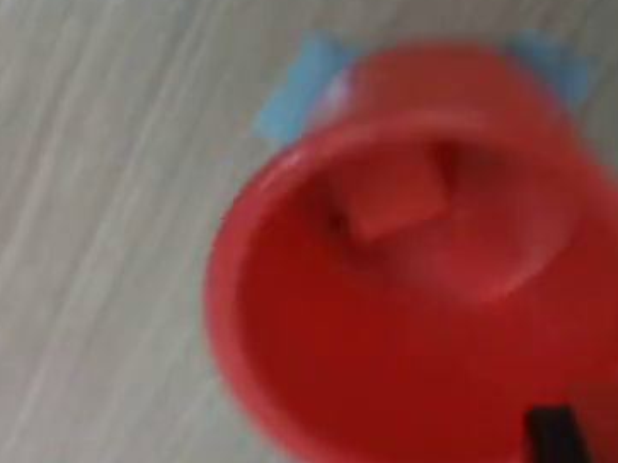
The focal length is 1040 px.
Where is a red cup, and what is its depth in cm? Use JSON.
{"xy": [434, 264], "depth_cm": 28.8}
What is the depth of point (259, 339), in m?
0.225
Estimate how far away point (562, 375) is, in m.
0.247
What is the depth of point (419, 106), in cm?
20.4
